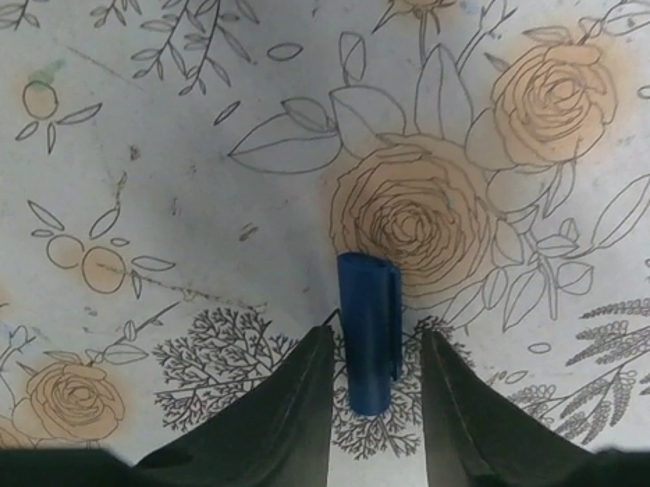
> Is distance camera to the blue pen cap located at 370,308 smaller than 30 cm? Write 1 for yes and 0 for no.
1
> i need the depth for the point at 446,118
[centimeters]
13.2
> Say the depth of the point at 603,196. [centimeters]
13.3
> The point at 312,483 — depth, in centimeters?
10.0
> Which one is farther, camera-wise: the point at 376,278 or the point at 171,395?
point at 171,395
